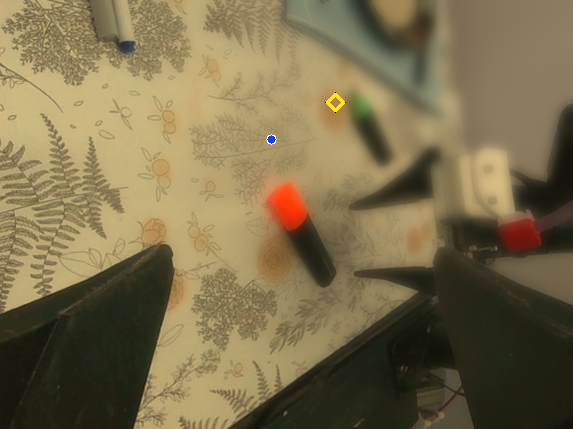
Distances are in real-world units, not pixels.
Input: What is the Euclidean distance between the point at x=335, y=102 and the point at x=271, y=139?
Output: Approx. 0.110 m
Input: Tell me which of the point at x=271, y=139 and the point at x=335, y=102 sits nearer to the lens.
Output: The point at x=271, y=139
